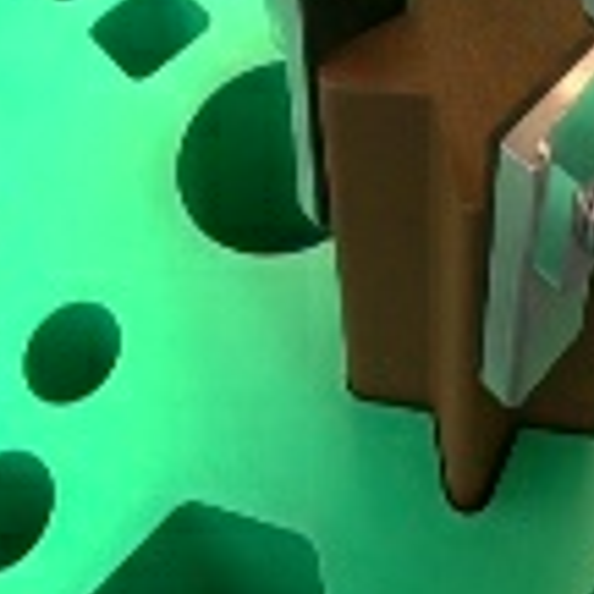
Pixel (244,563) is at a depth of 7.1 in.
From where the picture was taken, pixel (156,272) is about 7.9 in away.
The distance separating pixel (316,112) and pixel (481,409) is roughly 1.8 in.
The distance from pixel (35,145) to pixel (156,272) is 2.0 in.
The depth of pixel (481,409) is 5.7 in.
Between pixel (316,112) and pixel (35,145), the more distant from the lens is pixel (35,145).
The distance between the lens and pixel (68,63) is 9.6 in.
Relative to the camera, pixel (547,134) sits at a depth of 4.4 in.
